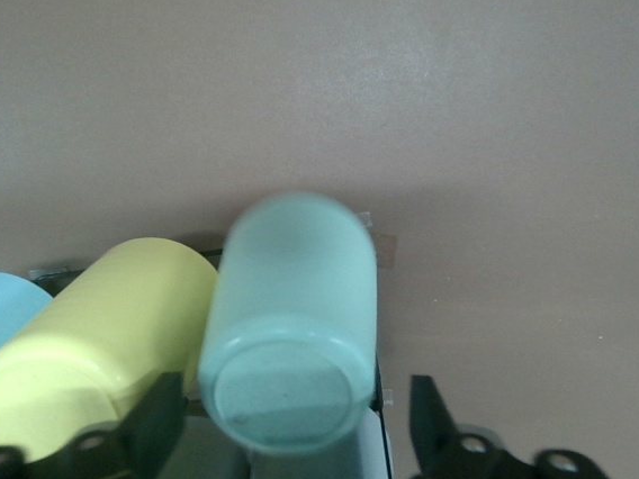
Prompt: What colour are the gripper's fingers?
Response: The gripper's fingers are black.

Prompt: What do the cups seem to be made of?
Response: Plastic

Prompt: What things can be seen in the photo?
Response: Cups, a rack or holder, gripper fingers, a plain surface

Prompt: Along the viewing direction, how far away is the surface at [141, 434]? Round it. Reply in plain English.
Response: About 12 cm.

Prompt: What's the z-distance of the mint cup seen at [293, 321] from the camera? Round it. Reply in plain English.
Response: 14 cm, roughly.

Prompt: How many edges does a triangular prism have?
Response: Nine edges

